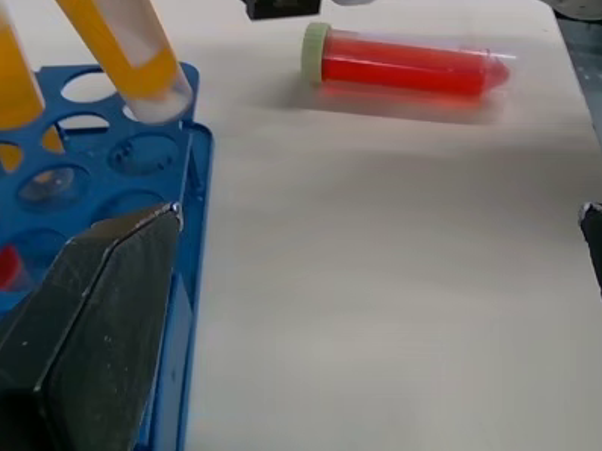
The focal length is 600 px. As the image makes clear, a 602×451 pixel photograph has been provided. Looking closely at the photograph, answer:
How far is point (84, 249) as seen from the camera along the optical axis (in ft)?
0.250

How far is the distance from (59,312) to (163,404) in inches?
4.66

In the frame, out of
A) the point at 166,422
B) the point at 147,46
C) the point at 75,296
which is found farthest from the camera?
the point at 147,46

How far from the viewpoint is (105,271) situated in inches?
2.88

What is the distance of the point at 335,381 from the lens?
0.703 feet

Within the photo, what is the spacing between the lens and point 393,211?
0.270 m

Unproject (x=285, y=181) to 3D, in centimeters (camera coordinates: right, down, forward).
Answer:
(-0.7, -2.1, 28.7)

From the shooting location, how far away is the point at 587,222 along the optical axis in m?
0.097

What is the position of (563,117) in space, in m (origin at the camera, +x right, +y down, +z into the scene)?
(0.141, -0.058, 0.312)

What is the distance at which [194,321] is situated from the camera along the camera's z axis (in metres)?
0.234

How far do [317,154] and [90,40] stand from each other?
12.1cm

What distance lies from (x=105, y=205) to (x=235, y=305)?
0.063m

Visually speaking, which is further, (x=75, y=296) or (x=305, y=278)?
(x=305, y=278)

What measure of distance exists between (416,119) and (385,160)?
0.038 m

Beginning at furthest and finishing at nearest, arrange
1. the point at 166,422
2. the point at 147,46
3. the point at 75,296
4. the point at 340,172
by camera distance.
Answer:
the point at 340,172 > the point at 147,46 > the point at 166,422 > the point at 75,296

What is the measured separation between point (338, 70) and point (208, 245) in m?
0.125

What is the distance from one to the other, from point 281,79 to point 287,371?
18.5 centimetres

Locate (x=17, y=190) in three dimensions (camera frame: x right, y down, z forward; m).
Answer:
(-0.105, -0.013, 0.226)

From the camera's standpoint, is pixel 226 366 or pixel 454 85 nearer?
pixel 226 366

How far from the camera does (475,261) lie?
0.247 metres

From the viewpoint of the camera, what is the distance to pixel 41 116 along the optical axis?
0.256 meters

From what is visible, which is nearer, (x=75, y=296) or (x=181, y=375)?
(x=75, y=296)

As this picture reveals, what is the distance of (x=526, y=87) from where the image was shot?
0.332m
